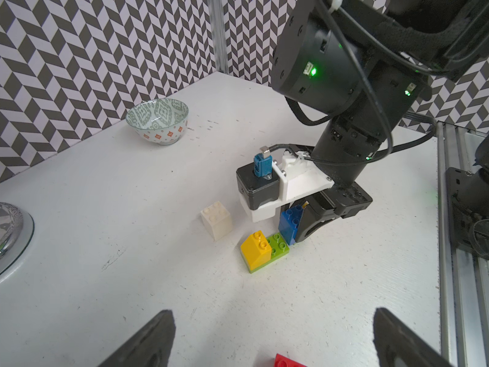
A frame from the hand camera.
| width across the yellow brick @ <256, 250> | 3.8 centimetres |
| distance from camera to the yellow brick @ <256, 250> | 26.1 centimetres |
